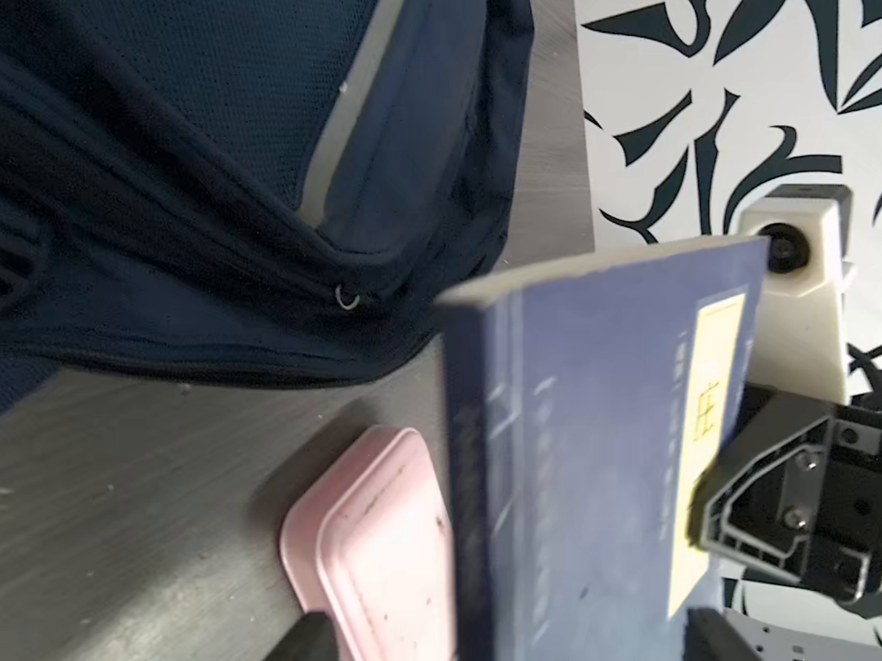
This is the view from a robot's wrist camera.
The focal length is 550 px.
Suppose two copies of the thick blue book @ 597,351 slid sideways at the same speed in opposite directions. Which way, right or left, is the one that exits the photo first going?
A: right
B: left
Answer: A: right
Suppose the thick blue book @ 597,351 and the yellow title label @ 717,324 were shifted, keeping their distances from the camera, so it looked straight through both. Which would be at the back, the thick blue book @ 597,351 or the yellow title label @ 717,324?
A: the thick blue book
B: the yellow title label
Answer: B: the yellow title label
